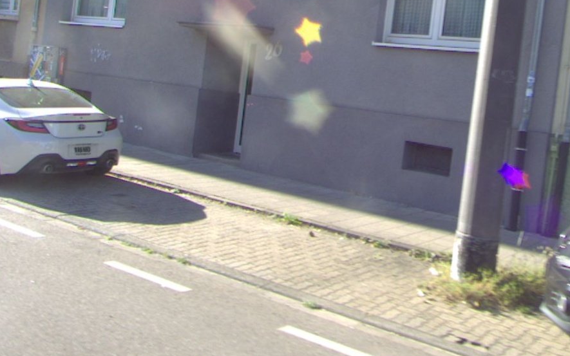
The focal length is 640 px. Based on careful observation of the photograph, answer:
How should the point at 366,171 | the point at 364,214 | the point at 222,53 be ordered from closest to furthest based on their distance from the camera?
the point at 364,214
the point at 366,171
the point at 222,53

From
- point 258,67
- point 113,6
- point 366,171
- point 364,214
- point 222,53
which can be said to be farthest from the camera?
point 113,6

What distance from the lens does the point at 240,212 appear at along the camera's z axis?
8.35 meters

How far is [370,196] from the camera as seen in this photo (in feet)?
31.8

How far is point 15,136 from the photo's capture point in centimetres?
852

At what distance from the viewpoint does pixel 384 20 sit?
9.77 meters

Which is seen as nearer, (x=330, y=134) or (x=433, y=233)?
(x=433, y=233)

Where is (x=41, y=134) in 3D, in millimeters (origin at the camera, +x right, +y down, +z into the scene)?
(-3022, -549, 8579)

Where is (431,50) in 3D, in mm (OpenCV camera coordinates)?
(2135, -1777, 8965)

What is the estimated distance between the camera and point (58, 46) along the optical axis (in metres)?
15.0

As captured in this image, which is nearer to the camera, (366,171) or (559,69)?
(559,69)

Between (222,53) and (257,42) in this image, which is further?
(222,53)

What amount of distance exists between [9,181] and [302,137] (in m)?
4.21

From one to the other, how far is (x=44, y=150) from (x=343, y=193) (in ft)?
13.7

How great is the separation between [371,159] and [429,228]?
6.40ft

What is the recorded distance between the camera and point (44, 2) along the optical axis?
51.3 feet

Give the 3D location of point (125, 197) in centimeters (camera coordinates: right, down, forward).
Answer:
(-204, 23, 882)

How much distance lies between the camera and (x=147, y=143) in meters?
13.1

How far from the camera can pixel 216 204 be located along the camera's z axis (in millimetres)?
8681

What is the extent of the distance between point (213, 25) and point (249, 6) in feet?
3.08

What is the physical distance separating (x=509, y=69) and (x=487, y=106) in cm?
39

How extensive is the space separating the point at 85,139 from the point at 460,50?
5.34 meters

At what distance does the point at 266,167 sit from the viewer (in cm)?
1105
